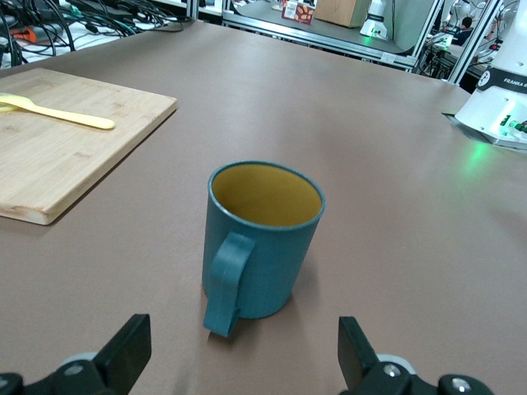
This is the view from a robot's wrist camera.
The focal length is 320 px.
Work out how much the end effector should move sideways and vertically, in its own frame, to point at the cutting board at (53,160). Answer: left 21.3 cm / up 9.0 cm
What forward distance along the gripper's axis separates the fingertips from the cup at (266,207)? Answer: approx. 11.3 cm
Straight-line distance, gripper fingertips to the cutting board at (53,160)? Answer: approx. 29.0 cm
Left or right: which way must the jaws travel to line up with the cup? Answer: right
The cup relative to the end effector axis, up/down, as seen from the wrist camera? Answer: up 4.7 cm
